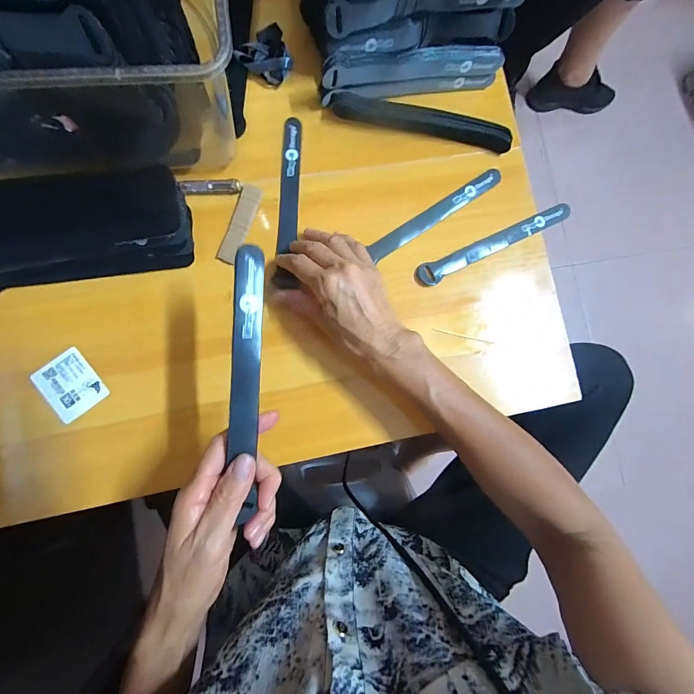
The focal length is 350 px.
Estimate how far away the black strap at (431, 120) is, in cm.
39.4
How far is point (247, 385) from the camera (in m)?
0.253
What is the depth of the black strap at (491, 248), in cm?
39.6
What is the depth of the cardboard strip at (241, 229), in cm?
37.3
